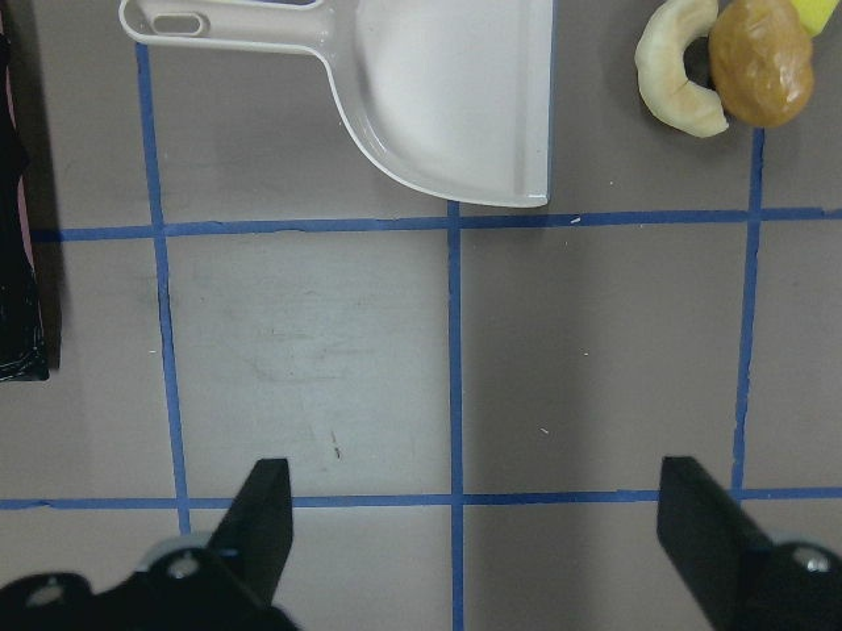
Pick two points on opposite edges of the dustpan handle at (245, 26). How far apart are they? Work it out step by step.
Actual span ≈ 13.0 cm
Opposite edges: (123, 26), (332, 26)
Span in the image = 332 - 123 = 209 px
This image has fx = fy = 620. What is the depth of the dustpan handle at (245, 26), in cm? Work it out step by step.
Depth = focal length * actual span / span in the image = 620 * 13.0 / 209 = 38.6 cm
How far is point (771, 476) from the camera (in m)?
0.523
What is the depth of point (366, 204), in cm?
49.3
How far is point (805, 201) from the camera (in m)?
0.487
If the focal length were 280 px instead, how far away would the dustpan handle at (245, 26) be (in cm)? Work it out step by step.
Depth = focal length * actual span / span in the image = 280 * 13.0 / 209 = 17.4 cm
